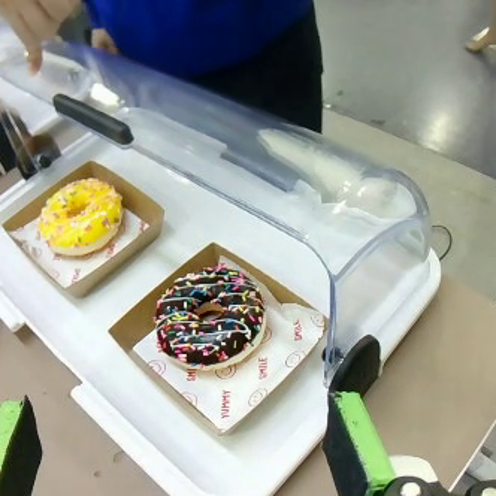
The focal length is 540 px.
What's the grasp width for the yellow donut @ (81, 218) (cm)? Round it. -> Roughly 9 centimeters.
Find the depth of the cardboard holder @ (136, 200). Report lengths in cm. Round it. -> Roughly 56 centimeters.
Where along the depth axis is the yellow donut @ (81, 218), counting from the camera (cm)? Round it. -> Roughly 55 centimeters.
